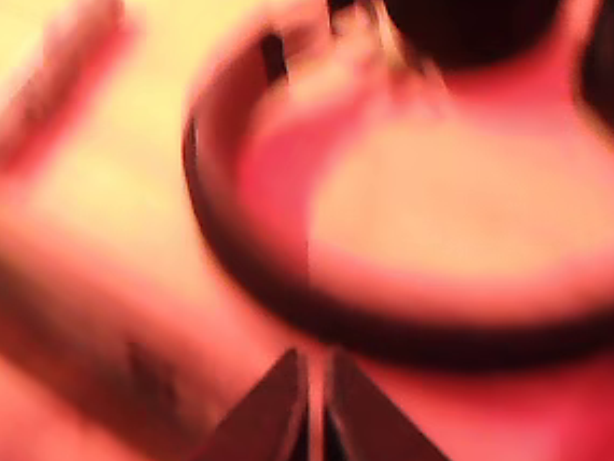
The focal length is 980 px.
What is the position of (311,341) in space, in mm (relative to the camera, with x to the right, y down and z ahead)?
(1, 28, 252)

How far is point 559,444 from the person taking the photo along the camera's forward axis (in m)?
0.229

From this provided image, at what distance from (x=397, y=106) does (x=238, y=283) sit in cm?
9.4

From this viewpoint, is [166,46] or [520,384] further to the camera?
[166,46]

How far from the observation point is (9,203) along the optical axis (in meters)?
0.305

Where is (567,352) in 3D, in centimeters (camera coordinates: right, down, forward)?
(6.3, 2.9, 23.9)

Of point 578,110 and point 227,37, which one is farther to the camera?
point 227,37

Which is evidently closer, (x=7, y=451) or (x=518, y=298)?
(x=518, y=298)

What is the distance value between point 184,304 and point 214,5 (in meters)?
0.166

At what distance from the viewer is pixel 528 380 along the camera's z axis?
0.241 metres

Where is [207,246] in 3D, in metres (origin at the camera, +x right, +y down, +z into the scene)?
(-0.027, 0.004, 0.269)

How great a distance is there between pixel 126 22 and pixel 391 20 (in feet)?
0.373

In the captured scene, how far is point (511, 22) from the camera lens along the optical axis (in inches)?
13.12

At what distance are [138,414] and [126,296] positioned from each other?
146 mm

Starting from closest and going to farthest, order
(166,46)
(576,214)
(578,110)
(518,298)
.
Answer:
(518,298) < (576,214) < (578,110) < (166,46)

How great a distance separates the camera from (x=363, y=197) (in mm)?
284

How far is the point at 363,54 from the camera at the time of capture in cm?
34.0

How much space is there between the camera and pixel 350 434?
4.15 inches

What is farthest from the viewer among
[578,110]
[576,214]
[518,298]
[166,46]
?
[166,46]

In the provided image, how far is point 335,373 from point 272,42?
0.207 meters

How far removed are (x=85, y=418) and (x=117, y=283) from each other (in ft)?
0.493

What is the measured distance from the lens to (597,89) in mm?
303

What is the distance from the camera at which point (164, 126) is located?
1.078 feet
